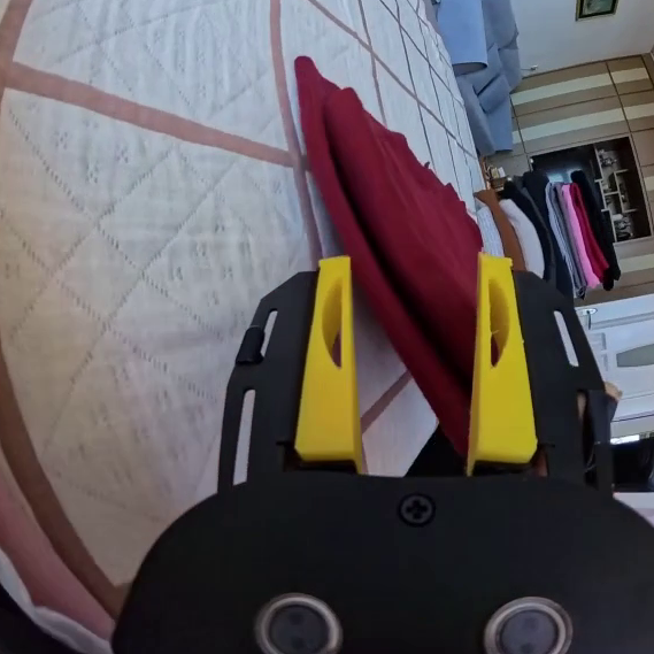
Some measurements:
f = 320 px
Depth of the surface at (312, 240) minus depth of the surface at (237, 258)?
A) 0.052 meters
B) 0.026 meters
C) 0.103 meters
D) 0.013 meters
A
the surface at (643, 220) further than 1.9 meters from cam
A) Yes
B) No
A
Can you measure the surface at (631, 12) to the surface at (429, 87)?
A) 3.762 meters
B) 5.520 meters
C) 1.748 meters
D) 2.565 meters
A
